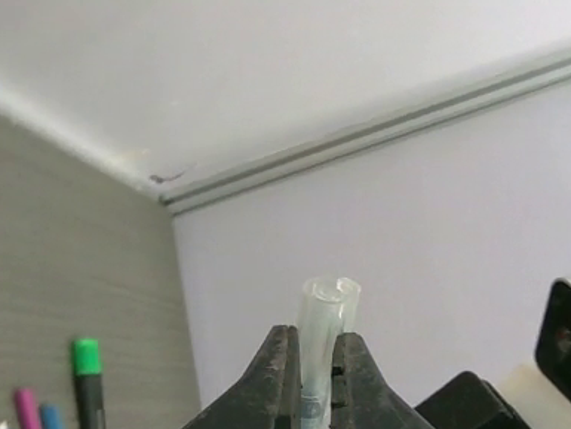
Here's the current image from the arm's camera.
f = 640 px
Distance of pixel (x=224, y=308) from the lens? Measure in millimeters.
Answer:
859 mm.
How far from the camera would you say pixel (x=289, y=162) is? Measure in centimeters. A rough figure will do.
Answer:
86 cm.
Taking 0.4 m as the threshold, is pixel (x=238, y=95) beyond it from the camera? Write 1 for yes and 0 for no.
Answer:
1
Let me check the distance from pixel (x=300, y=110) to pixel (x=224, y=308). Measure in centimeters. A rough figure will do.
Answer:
28 cm.
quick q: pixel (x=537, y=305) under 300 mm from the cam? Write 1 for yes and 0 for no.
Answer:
0
